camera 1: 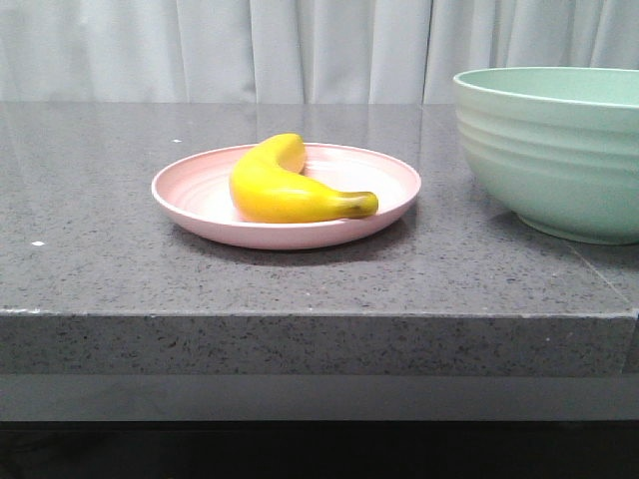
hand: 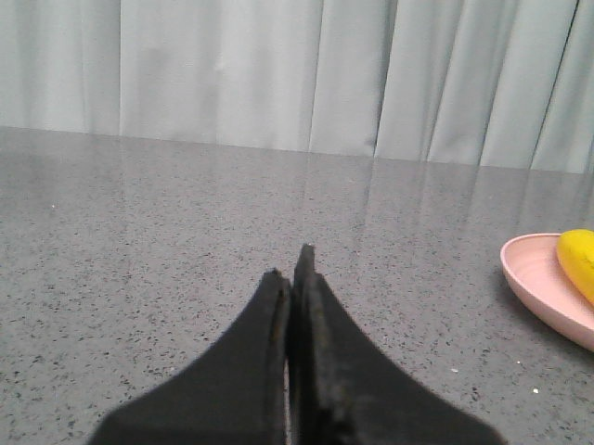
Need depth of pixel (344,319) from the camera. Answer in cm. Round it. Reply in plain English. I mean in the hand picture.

9 centimetres or so.

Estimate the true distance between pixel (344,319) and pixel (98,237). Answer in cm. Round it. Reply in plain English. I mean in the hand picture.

About 36 centimetres apart.

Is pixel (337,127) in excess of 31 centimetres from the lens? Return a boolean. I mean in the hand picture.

true

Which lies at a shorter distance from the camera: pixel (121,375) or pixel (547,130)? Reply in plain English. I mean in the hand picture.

It looks like pixel (121,375) is nearer.

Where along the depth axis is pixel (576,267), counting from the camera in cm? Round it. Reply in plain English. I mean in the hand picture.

35 centimetres from the camera.

